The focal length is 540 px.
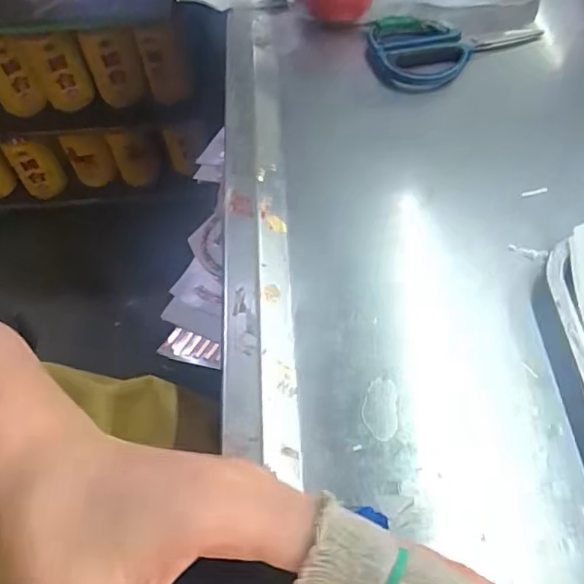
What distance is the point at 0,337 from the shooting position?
9.75 inches

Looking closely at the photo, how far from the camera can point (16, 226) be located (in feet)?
3.883

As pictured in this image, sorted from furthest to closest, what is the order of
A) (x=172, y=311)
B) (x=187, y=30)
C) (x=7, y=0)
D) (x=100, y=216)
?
(x=100, y=216)
(x=7, y=0)
(x=187, y=30)
(x=172, y=311)

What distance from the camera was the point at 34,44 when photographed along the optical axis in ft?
2.982

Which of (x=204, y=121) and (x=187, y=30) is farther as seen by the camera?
(x=204, y=121)

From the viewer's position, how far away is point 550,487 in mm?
290

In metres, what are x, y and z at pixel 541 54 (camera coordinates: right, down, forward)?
(0.247, -0.234, 0.536)

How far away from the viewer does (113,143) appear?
107.0cm

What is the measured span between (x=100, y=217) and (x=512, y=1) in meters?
0.923

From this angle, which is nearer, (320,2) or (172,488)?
(172,488)

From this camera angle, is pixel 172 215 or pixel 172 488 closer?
pixel 172 488

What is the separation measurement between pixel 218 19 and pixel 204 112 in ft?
0.741

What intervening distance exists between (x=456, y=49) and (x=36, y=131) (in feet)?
2.825

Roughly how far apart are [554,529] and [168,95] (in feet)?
3.185

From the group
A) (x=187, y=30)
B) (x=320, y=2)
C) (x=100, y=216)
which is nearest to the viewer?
(x=320, y=2)

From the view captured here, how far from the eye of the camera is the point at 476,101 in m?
0.511

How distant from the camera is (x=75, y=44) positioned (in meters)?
0.926

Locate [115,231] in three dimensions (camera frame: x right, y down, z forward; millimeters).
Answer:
(-393, -133, 1194)

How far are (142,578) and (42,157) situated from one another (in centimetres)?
111.4

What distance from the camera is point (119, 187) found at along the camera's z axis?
1.178m

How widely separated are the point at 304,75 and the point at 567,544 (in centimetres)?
42.8

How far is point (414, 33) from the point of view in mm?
501

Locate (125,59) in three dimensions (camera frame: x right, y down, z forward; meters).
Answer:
(-0.293, -0.407, 0.950)
